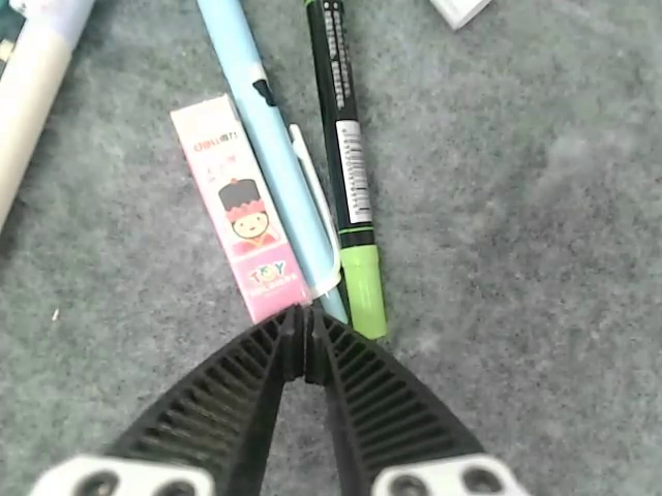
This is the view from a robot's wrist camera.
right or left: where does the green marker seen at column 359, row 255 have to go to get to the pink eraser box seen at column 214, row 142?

left

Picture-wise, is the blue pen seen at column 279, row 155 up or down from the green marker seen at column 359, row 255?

up

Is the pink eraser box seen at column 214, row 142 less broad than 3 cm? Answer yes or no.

yes

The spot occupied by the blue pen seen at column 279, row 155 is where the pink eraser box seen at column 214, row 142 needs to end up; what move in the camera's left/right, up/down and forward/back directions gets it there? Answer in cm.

right: 1.6, down: 0.2, forward: 0.7

